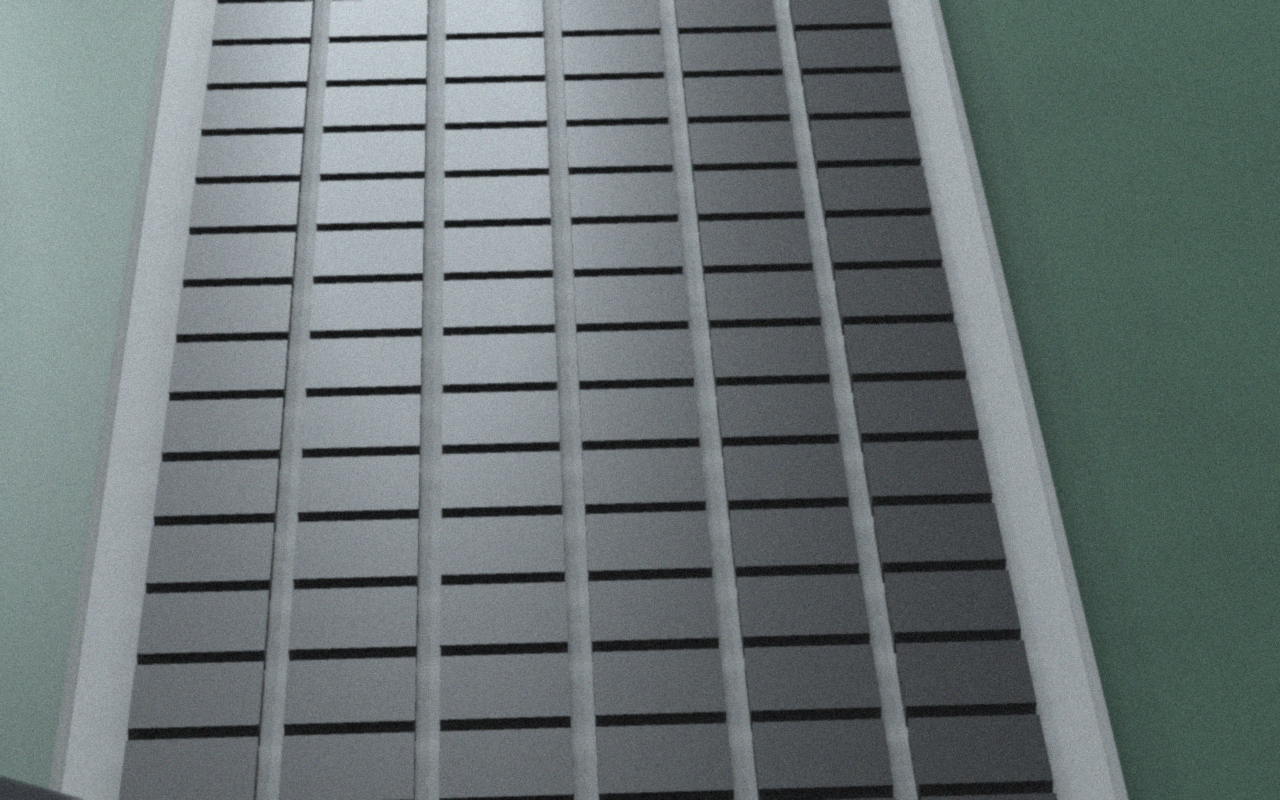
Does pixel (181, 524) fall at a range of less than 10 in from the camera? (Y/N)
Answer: N
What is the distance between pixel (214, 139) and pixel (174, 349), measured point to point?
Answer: approximately 3.0 in
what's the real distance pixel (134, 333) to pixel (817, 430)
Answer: approximately 4.1 in
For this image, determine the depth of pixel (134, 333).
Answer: approximately 28.3 in
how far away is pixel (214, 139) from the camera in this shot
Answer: approximately 30.6 in
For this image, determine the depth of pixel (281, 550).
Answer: approximately 25.9 in
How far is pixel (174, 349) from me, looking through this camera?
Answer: approximately 27.8 in
